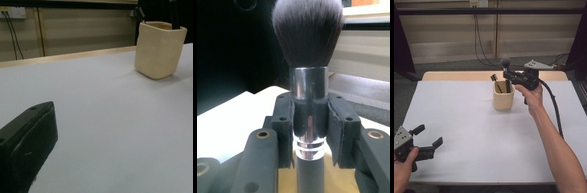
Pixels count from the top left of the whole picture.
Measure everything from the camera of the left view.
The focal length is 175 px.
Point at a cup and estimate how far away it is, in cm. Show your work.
Location: (159, 50)
Edges: (136, 44), (179, 56)
Apparent size = sqrt((179 - 136)**2 + (56 - 44)**2) = 45 px
Physical size ~ 9.6 cm
Distance from the camera = focal length * physical size / apparent size = 175 * 9.6 / 45 = 37.3 cm
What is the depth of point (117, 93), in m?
0.328
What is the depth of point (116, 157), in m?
0.207
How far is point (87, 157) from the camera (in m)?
0.203
